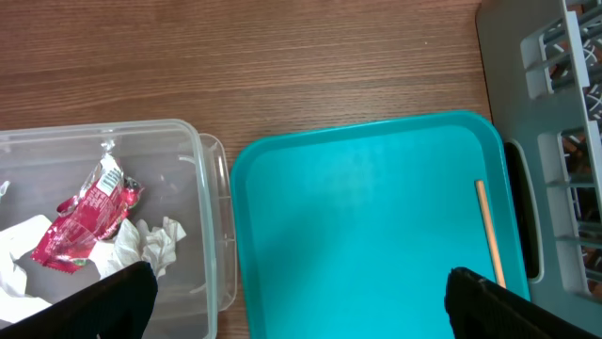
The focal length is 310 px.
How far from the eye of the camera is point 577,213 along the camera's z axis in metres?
0.279

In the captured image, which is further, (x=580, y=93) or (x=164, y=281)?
(x=164, y=281)

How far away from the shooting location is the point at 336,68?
35.3cm

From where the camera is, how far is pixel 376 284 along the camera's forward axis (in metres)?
0.338

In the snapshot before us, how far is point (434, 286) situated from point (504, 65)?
0.254 metres

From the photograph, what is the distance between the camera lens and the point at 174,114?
1.125 ft

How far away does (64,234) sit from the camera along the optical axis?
301 millimetres

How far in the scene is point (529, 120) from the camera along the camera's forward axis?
0.306 meters

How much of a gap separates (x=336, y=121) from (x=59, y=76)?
31.6cm

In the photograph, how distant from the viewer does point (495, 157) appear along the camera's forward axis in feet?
1.121

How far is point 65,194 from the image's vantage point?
12.84 inches

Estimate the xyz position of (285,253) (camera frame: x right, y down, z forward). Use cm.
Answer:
(-1.8, 9.2, 33.6)

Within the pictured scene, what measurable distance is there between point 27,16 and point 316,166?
14.47 inches

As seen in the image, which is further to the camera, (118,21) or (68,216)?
(118,21)

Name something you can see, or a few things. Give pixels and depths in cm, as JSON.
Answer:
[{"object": "red wrapper", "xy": [89, 212], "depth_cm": 29.8}]

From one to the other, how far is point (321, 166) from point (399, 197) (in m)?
0.095

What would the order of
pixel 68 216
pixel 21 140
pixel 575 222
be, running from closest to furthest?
pixel 21 140 → pixel 575 222 → pixel 68 216

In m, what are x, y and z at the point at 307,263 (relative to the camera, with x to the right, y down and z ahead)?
(0.006, 0.102, 0.336)
